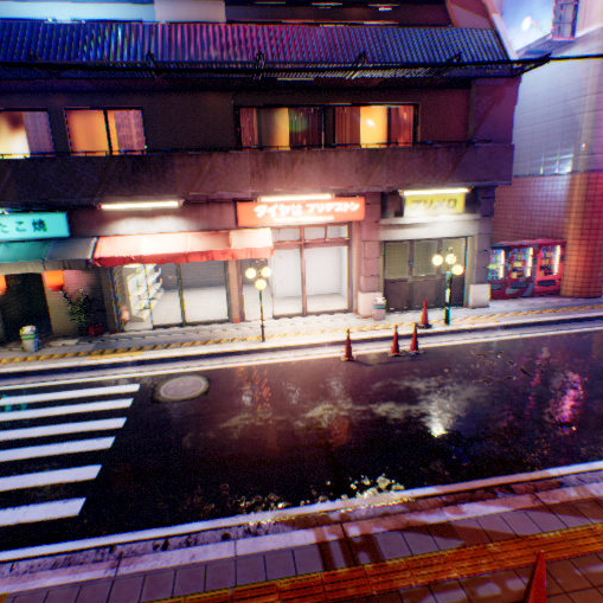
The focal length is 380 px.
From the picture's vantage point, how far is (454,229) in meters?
12.9

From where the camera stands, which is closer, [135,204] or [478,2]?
[135,204]

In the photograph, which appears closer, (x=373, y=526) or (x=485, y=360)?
(x=373, y=526)

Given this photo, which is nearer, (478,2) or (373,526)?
(373,526)

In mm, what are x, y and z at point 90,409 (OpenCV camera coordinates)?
(-4677, 2366, 8288)

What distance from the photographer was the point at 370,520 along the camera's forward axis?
202 inches

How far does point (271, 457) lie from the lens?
21.9 ft

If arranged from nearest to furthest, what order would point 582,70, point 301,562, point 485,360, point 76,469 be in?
point 301,562 < point 76,469 < point 485,360 < point 582,70

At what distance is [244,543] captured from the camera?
4829 mm

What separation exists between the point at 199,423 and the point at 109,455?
66.2 inches

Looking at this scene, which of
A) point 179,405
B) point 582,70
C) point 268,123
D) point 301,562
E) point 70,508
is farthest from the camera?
point 582,70

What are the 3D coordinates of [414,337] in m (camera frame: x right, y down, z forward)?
(3.08, 0.96, 10.68)

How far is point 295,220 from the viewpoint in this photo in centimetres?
1193

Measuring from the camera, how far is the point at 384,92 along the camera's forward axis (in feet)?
38.4

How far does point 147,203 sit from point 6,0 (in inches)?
305

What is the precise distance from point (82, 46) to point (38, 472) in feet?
32.8

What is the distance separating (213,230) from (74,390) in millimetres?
5838

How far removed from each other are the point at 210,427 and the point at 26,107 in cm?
1014

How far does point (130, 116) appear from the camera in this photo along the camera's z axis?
10.9 m

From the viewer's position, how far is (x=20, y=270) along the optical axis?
10.2 metres

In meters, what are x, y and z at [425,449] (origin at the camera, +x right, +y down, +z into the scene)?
(2.14, 2.56, 6.82)

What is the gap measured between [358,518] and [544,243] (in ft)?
43.1

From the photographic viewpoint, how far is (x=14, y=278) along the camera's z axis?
546 inches
